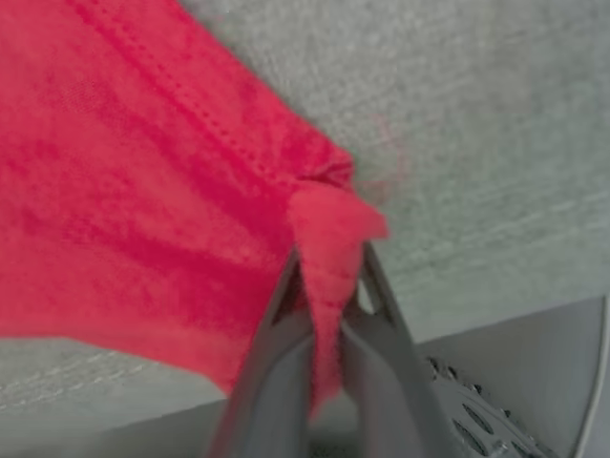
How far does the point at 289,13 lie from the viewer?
0.100 meters

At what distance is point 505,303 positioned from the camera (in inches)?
4.84

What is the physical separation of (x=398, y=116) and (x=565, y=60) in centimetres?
3.5

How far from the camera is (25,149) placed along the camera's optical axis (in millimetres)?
111

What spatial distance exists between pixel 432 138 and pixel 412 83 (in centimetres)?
1.2

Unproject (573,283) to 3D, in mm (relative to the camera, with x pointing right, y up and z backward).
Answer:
(65, -13, -120)

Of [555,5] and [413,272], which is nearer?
[555,5]

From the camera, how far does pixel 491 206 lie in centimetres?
11.2

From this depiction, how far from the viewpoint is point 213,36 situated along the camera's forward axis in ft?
0.334

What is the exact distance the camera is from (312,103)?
0.106 meters

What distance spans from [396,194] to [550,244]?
1.53 inches

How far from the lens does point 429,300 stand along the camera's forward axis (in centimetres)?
12.3

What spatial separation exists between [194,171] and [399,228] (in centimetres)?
4.7

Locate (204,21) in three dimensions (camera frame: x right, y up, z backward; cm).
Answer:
(-2.0, 4.1, -10.1)

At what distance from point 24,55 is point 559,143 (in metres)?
0.115

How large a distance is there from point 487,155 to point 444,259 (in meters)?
0.026

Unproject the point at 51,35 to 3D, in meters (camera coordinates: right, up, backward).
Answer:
(-0.053, 0.041, -0.108)

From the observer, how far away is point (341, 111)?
0.349 feet

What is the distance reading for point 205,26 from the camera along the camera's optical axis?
4.00 inches
